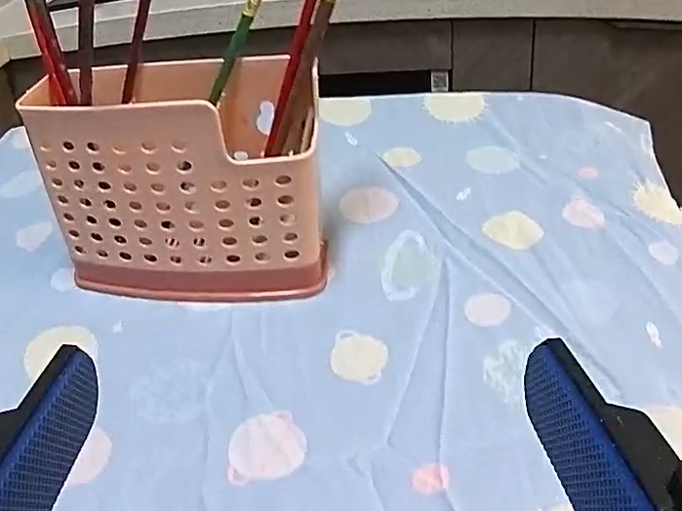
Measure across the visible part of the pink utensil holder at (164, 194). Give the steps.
True size ≈ 15.9 cm
Edge pixels: (165, 62), (178, 299)
Apparent size = √((178 - 165)² + (299 - 62)²) = 237 px
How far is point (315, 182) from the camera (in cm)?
36.6
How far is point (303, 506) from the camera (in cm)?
26.9
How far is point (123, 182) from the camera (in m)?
0.358
